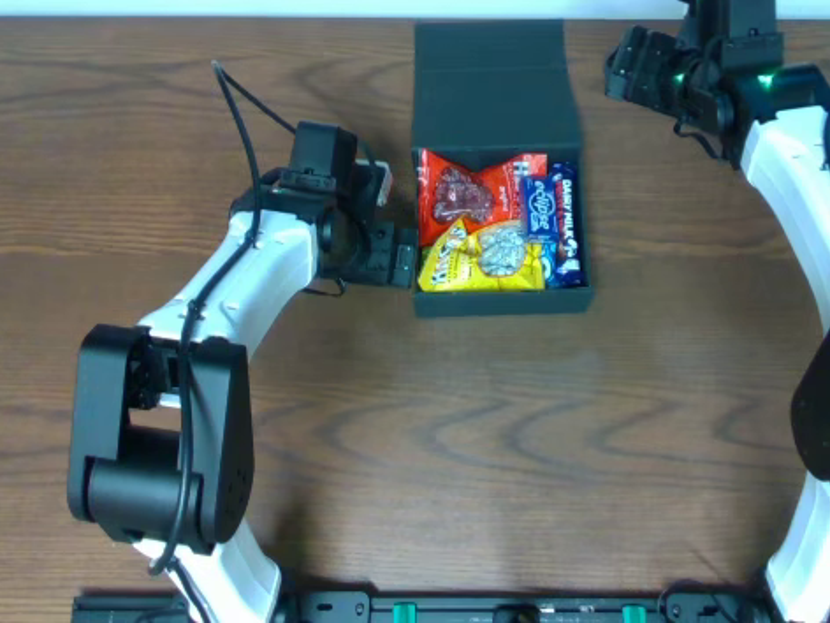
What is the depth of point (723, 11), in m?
0.636
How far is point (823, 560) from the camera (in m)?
0.595
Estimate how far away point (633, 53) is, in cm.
75.7
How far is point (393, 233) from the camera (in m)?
0.820
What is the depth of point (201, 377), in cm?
46.1
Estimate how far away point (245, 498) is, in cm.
52.2
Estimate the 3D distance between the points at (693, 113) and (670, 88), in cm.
3.5
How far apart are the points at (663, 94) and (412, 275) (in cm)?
30.7
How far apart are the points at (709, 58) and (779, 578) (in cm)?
44.4
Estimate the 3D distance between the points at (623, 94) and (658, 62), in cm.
4.6
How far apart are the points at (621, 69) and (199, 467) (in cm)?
52.1
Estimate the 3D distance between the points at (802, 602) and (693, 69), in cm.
45.6
